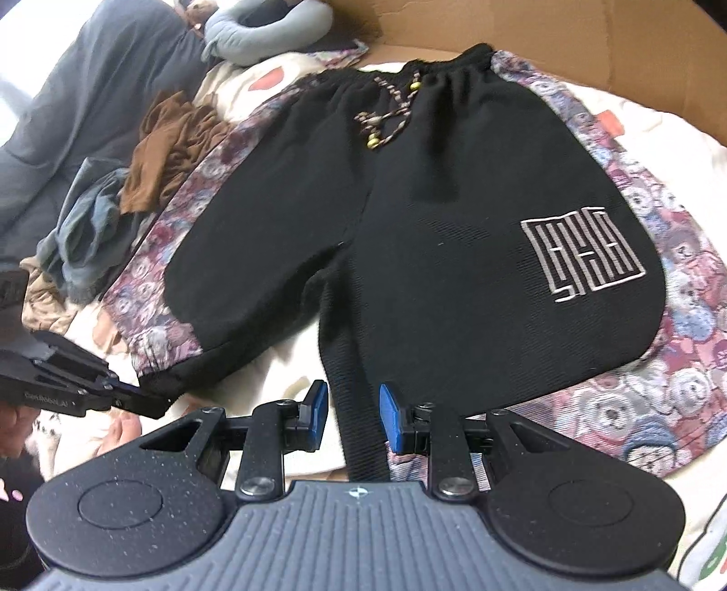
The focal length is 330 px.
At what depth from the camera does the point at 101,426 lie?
314 millimetres

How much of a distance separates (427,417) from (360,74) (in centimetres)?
50.9

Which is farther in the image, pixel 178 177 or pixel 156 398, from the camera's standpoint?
pixel 178 177

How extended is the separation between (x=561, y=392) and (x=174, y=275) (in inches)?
16.24

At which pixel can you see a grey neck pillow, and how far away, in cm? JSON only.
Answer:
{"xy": [267, 31], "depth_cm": 48.5}

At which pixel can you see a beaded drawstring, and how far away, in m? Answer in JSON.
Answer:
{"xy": [385, 118], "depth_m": 0.362}

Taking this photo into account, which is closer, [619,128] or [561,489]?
[561,489]

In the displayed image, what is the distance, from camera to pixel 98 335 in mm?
399

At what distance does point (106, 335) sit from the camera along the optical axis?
0.390m

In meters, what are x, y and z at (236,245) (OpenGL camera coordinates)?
(-0.134, 0.067, -0.347)

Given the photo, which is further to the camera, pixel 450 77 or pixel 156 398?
pixel 450 77

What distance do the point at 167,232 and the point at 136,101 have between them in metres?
0.431

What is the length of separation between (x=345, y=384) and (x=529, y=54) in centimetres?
55.3

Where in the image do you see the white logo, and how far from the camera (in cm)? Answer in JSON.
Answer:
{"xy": [580, 253], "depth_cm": 21.4}

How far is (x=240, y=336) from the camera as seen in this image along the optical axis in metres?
0.279

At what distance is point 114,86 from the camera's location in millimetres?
470

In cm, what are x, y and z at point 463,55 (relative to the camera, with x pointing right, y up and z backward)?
(14.9, 35.9, -36.5)

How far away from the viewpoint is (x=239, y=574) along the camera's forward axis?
0.112 feet

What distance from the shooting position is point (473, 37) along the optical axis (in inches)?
16.67

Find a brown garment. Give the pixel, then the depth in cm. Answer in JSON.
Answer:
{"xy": [173, 146], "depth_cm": 45.6}

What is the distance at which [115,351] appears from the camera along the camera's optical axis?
367 mm
